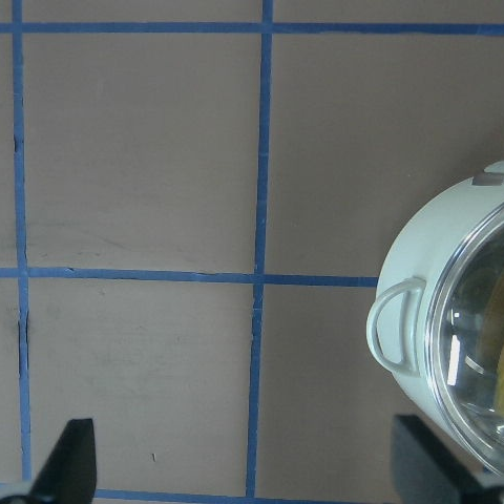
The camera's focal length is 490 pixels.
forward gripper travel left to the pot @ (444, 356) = 180 mm
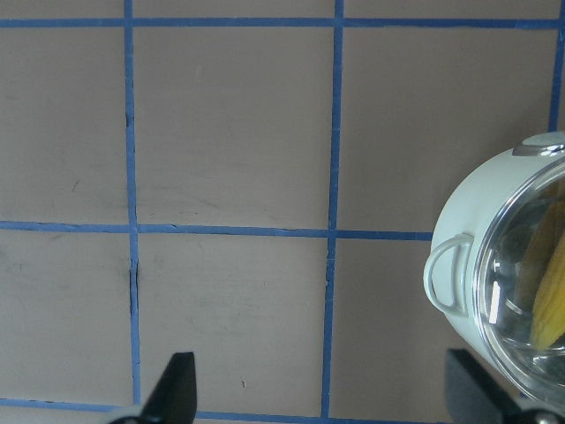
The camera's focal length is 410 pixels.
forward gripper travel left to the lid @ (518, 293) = 269 mm
